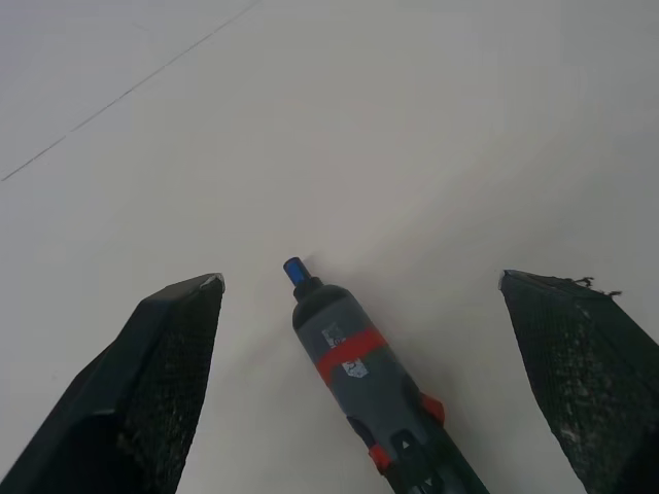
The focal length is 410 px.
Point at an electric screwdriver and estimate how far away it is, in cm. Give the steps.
Pixel: (396, 419)
Edges: (340, 405), (402, 367)
Span in pixels = √((402 - 340)² + (405 - 367)²) = 73 px
Actual span ≈ 3.0 cm
Depth = focal length · actual span / span in pixels = 410 · 3.0 / 73 = 16.8 cm
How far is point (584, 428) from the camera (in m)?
0.07
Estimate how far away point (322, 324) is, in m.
0.18
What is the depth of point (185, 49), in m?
0.33
